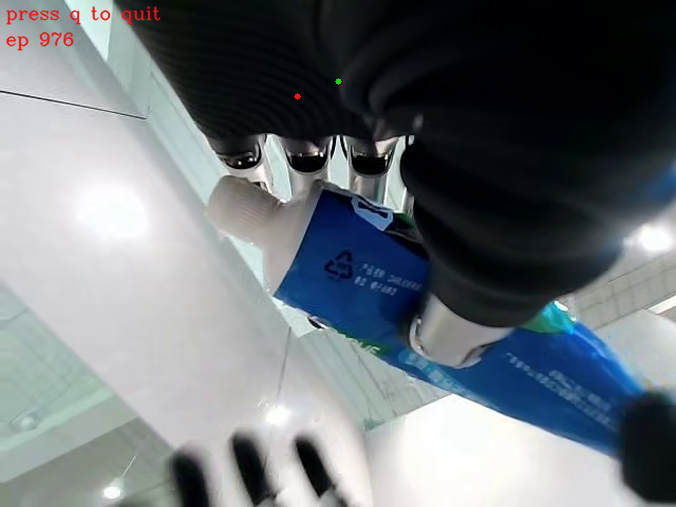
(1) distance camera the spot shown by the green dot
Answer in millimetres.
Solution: 61 mm.
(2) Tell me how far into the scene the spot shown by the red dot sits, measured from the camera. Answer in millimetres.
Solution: 70 mm.
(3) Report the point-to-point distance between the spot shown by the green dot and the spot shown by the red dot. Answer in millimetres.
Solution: 13 mm.
